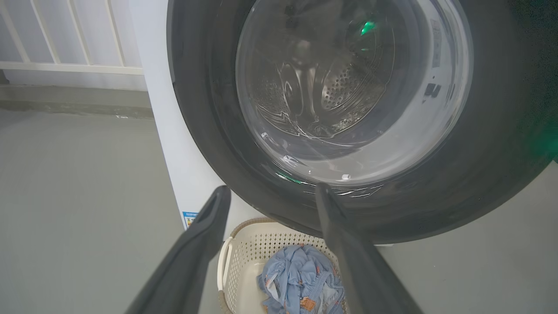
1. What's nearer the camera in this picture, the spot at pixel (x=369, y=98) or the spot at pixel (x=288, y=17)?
Going with the spot at pixel (x=288, y=17).
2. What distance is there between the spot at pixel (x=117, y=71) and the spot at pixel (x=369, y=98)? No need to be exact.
Approximately 1203 mm.
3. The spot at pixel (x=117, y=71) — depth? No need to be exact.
1070 mm from the camera.
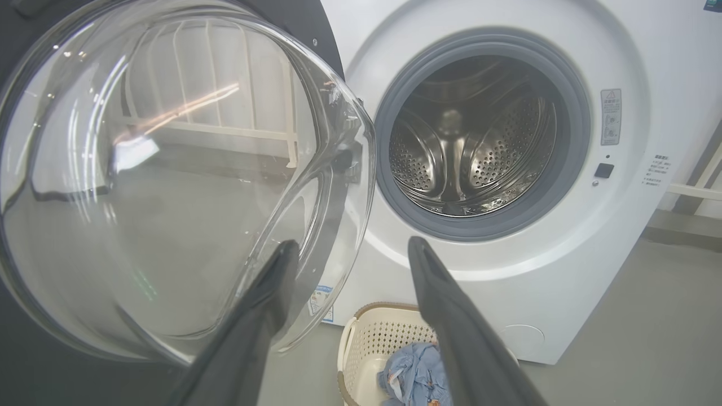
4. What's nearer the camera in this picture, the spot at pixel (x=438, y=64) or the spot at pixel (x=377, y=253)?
Going with the spot at pixel (x=438, y=64).
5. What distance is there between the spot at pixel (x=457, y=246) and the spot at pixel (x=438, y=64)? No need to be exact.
Approximately 316 mm.
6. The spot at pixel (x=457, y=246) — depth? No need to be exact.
526 mm from the camera.
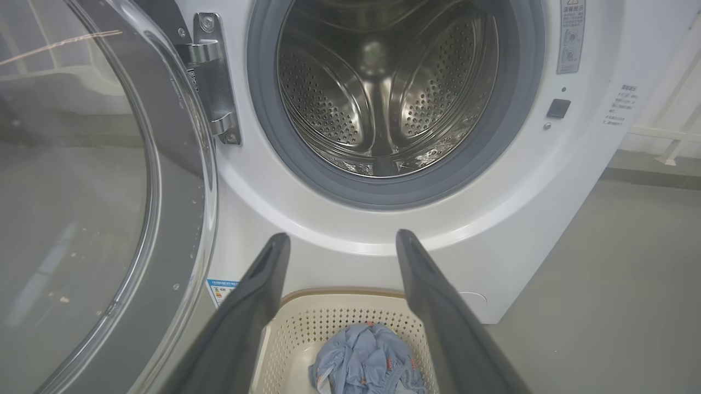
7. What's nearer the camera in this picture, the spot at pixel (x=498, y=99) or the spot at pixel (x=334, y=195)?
Going with the spot at pixel (x=498, y=99).
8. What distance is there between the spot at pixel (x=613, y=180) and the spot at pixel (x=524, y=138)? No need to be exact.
Approximately 1189 mm.
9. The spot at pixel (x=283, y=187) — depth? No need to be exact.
382 mm from the camera.
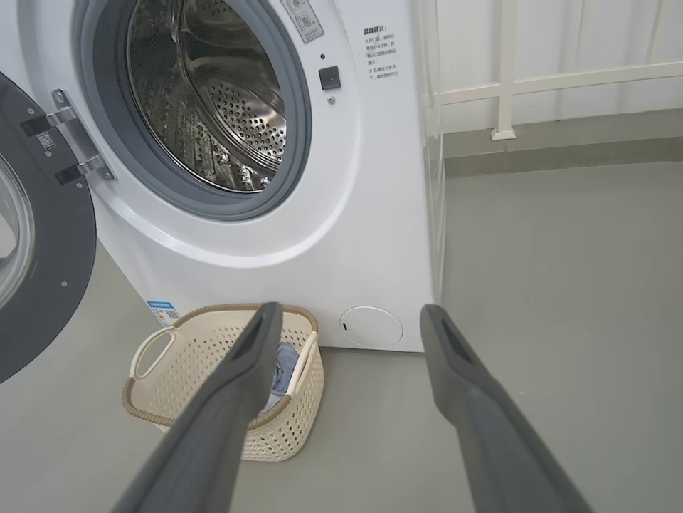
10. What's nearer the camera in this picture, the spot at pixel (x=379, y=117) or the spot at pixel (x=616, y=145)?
Going with the spot at pixel (x=379, y=117).
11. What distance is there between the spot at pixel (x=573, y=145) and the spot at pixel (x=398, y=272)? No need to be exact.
Approximately 826 mm.
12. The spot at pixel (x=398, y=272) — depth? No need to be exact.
492 mm from the camera.
